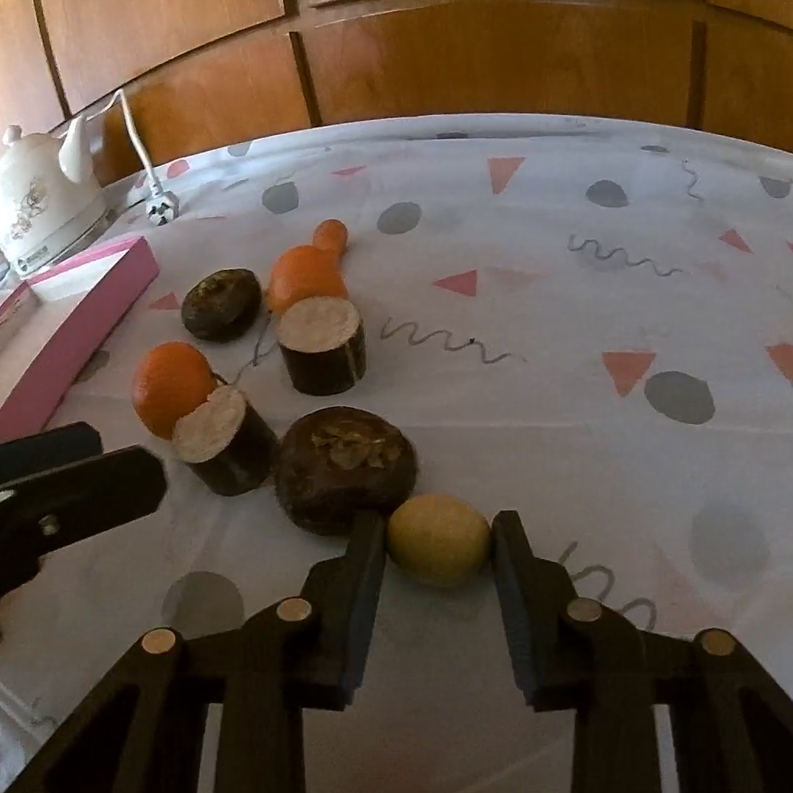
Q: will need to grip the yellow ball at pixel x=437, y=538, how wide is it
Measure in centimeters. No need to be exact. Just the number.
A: 3
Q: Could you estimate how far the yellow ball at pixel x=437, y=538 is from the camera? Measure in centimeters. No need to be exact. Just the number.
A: 11
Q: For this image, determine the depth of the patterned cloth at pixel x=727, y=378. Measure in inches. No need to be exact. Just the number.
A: 6
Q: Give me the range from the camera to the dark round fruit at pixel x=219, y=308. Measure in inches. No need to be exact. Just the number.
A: 8
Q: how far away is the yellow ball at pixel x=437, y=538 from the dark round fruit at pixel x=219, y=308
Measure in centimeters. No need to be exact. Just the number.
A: 16
